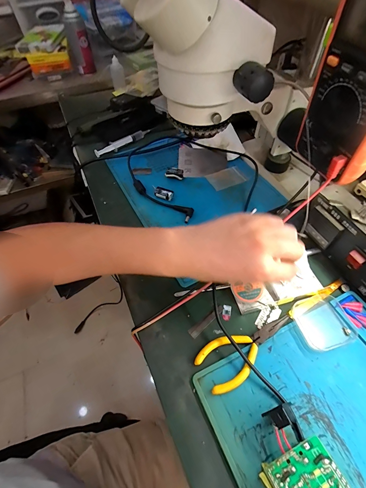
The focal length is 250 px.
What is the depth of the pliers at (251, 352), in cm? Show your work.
Edges: (287, 315), (212, 394)
Actual span across the line of sight ≈ 13.1 cm
Span in the image = √((287 − 212)² + (394 − 315)²) = 109 px
Depth = focal length × actual span / span in the image = 250 × 13.1 / 109 = 30.0 cm
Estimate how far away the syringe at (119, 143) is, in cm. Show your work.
Edges: (95, 154), (150, 130)
Actual span across the line of sight ≈ 13.6 cm
Span in the image = √((150 − 95)² + (154 − 130)²) = 60 px
Depth = focal length × actual span / span in the image = 250 × 13.6 / 60 = 56.7 cm
